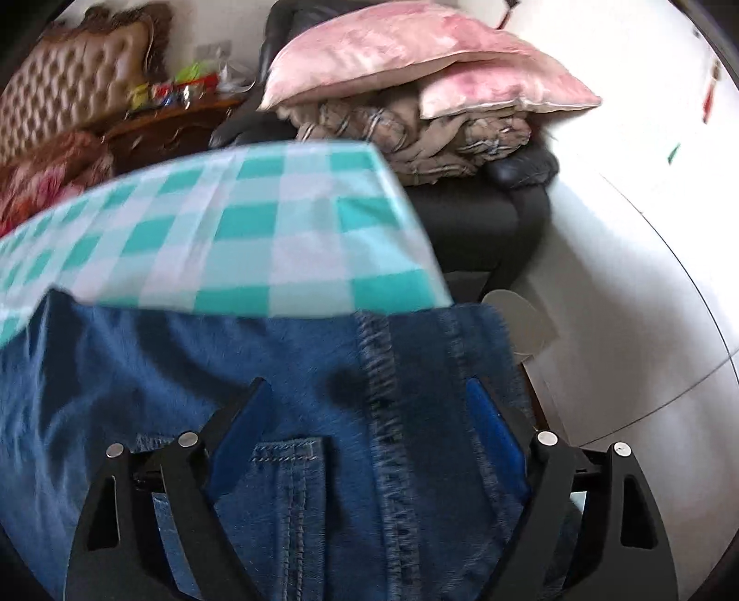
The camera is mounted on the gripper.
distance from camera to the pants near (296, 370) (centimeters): 13.6
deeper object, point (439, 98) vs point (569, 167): point (569, 167)
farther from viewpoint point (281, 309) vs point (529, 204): point (529, 204)
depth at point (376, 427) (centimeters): 12.3
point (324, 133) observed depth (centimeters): 47.9
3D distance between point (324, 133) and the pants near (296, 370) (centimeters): 49.8
